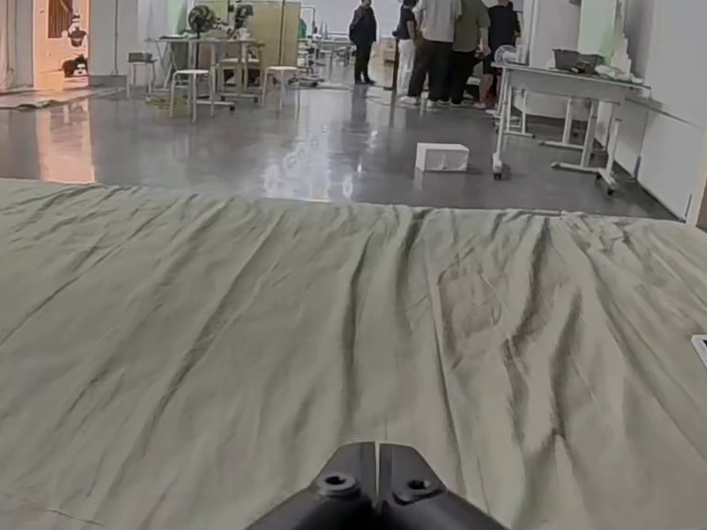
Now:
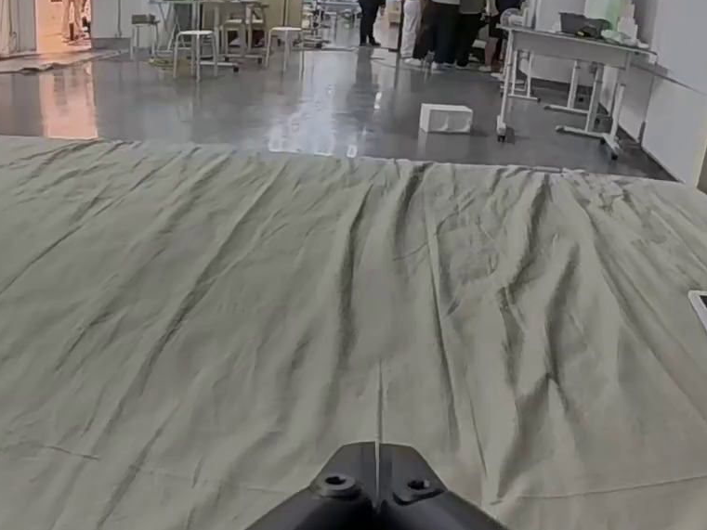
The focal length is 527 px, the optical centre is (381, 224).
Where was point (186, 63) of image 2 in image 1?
[182, 102]
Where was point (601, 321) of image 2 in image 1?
[606, 372]
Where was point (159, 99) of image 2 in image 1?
[155, 138]
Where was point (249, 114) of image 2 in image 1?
[245, 154]
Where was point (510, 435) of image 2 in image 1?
[518, 494]
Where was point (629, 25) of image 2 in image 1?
[623, 60]
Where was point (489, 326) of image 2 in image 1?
[493, 380]
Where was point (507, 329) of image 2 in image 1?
[512, 384]
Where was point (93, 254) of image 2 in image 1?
[91, 307]
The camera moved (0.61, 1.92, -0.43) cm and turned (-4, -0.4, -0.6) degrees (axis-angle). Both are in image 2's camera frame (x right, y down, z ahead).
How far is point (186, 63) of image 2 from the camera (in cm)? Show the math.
Same point in image 1: (182, 102)
Lens distortion: too large to triangulate
Depth by eye ≈ 537.8 cm
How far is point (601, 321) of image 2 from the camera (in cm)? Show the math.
Same point in image 1: (606, 372)
Lens distortion: too large to triangulate
Depth by eye ≈ 52.7 cm
